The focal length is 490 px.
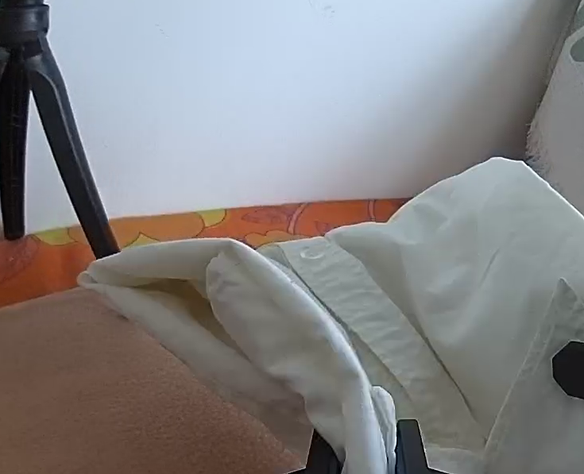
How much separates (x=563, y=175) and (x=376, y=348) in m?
0.404

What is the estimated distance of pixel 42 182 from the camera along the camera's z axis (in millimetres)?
310

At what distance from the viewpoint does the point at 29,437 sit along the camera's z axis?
0.594 ft

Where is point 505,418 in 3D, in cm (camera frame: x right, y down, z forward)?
(7.0, 5.9, 14.1)

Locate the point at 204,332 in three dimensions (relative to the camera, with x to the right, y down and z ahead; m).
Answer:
(-0.025, 0.026, 0.134)

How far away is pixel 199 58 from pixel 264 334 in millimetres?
264

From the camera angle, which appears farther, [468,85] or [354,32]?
[468,85]

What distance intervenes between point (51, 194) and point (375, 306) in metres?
0.250

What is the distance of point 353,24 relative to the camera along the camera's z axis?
1.214 feet

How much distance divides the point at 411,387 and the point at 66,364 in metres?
0.169

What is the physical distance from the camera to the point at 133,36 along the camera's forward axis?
0.971ft

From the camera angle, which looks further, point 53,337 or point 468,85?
point 468,85

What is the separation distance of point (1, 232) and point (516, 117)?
21.12 inches

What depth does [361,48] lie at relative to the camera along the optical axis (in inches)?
15.22

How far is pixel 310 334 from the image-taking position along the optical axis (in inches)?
4.51

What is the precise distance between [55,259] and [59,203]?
0.047 meters

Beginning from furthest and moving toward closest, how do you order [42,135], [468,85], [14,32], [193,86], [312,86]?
[468,85] → [312,86] → [193,86] → [42,135] → [14,32]

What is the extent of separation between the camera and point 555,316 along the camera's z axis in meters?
0.138

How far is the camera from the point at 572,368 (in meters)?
0.127

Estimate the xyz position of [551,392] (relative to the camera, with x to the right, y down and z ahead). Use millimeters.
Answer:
(83, 49, 135)

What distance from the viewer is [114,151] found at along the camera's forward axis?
0.332 m

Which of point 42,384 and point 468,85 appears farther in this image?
point 468,85

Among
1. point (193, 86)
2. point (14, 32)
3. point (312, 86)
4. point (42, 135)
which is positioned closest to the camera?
point (14, 32)
